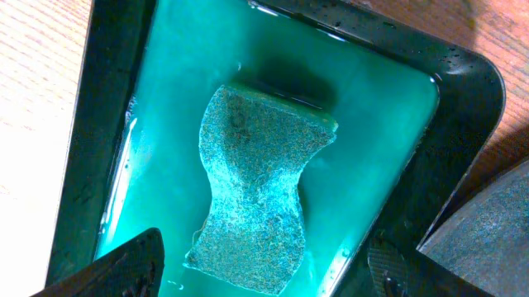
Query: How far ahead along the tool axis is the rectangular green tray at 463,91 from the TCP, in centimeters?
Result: I'd say 6.6cm.
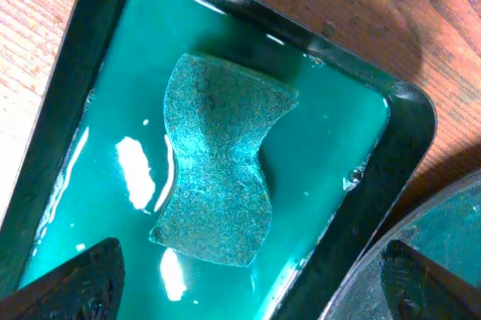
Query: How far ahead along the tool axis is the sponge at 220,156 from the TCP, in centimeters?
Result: I'd say 9.1cm.
